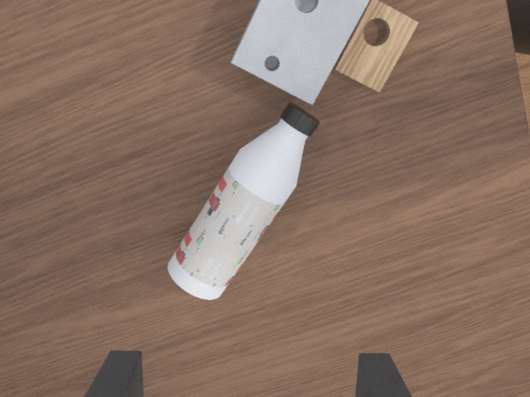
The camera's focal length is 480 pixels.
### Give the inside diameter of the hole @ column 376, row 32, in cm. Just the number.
2.1

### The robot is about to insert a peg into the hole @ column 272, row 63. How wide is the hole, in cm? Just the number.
1.1

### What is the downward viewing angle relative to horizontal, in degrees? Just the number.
68

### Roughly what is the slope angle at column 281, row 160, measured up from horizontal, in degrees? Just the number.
23

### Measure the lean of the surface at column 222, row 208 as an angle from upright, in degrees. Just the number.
51

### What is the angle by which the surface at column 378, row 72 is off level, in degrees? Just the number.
0

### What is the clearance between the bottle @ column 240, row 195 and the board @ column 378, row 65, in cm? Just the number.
4.0

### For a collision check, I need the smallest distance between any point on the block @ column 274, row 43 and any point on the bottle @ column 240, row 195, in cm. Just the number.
0.8

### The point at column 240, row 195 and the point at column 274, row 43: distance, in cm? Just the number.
11.8

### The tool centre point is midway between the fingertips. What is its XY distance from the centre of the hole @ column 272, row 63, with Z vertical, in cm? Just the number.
7.4

